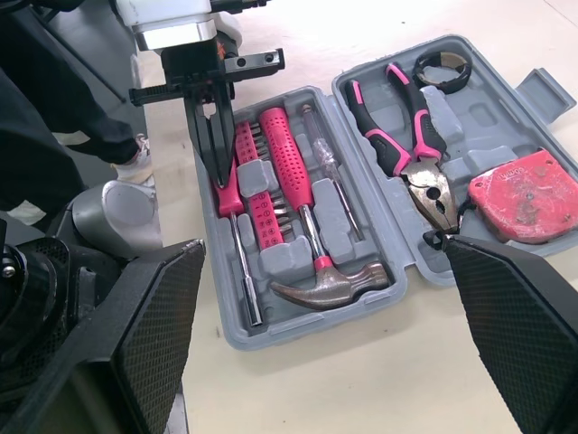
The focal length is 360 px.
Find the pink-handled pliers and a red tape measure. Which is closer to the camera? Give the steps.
Pink-handled pliers: pixel (411, 136), depth ≈ 26.9 cm
Red tape measure: pixel (524, 193), depth ≈ 22.0 cm
Compare the depths: 22.0 < 26.9
Answer: red tape measure
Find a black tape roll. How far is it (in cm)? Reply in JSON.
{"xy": [442, 71], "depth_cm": 29.4}
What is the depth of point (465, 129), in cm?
26.4
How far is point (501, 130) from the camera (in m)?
0.255
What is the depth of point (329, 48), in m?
0.350
